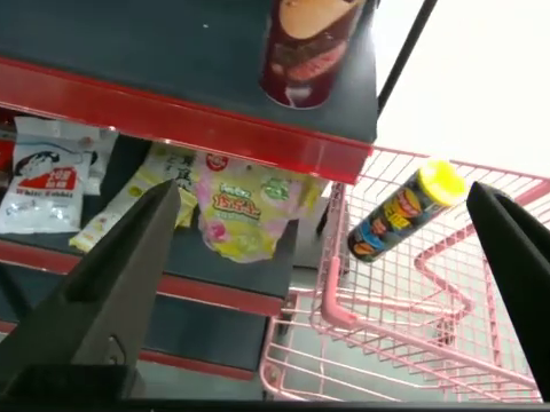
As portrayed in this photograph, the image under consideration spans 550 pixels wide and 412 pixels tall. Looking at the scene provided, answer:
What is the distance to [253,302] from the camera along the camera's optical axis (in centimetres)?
67.3

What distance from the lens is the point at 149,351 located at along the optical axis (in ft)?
3.134

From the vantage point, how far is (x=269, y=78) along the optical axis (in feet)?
1.006

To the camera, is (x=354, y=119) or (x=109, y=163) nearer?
(x=354, y=119)

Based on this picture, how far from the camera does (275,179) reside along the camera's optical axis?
567 millimetres

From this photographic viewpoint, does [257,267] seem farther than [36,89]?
Yes

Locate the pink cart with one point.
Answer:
[331,285]

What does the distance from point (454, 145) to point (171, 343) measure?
5.209 ft

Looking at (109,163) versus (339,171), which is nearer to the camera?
(339,171)

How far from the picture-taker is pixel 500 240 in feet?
0.333

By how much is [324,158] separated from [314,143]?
0.056ft

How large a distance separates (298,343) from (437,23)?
7.422 ft

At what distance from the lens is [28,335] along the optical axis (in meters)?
0.070

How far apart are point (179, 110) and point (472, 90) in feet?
7.341

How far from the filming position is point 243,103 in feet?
1.007

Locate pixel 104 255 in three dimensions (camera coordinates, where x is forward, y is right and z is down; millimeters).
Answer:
(88, -39, 11)

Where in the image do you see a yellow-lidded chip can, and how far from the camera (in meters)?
(403, 212), 0.504 meters

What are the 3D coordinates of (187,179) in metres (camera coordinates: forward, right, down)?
(0.736, -0.169, -0.052)

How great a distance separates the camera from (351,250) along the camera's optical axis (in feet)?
2.043
